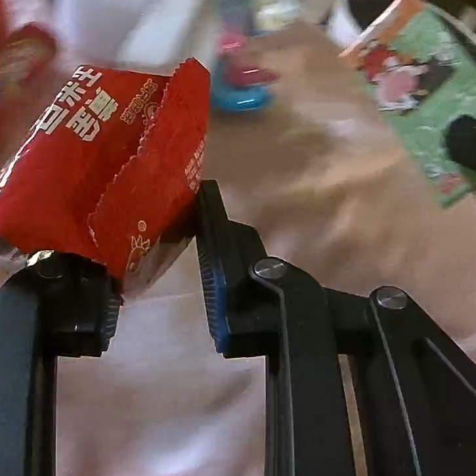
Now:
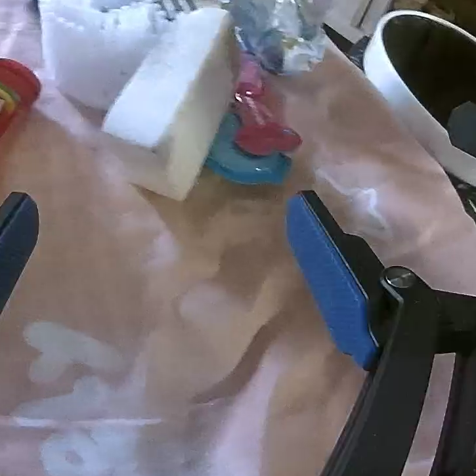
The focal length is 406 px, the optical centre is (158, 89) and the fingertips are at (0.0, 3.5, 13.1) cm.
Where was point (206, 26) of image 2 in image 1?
out of view
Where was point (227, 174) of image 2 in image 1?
[219, 104]
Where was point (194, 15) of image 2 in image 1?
out of view
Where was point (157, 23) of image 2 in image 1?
out of view
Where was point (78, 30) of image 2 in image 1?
out of view
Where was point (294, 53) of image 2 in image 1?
[269, 12]
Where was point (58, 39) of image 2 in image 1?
[76, 2]
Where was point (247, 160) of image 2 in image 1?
[235, 92]
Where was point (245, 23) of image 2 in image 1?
out of view
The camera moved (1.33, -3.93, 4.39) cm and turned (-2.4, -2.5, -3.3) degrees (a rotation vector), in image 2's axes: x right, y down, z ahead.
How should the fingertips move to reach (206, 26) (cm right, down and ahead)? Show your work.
In image 1: out of view, so can't triangulate
Estimated depth ≈ 17.7 cm
Right of the camera = (x − centre x) × depth / focal length = (206 − 158) × 17.7 / 406 = 2.1 cm
Down from the camera = (y − centre y) × depth / focal length = (26 − 89) × 17.7 / 406 = -2.7 cm
From the fingertips = (right, down, depth) − fingertips = (2.1, -2.7, 17.7) − (0.0, 3.5, 13.1) = (2.1, -6.2, 4.6) cm
Would closing now pinch that exact spot? no
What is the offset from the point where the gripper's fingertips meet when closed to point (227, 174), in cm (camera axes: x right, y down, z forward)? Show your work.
In image 1: (219, 104)
Lens distortion: small
Without the rotation = (219, 104) rotated by (2.4, 2.5, 3.3) degrees = (237, 91)
Parallax in y = 91 − 174 = -83 px
Pixels from centre = 91 − 89 = 2 px
Depth = (focal length × move down − pixels from centre × move ahead) / parallax = (406 × (-3.93) − 2 × 4.39) / (-83) = (-1595.58 − 8.78) / (-83) = -1604.36 / (-83) = 19.3 cm
Right of the camera ≈ 3.4 cm
Down from the camera ≈ 4.2 cm
From the fingertips = (right, down, depth) − fingertips = (3.4, 4.2, 19.3) − (0.0, 3.5, 13.1) = (3.4, 0.7, 6.2) cm
Would closing now pinch that exact spot? no
